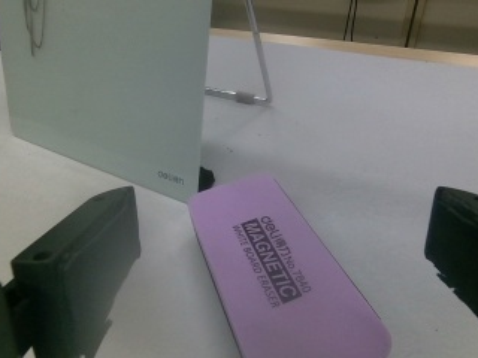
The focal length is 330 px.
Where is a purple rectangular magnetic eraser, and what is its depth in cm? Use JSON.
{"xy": [302, 315], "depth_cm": 12.3}
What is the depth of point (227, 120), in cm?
29.2
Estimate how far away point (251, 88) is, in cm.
34.2
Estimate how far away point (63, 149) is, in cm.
26.5
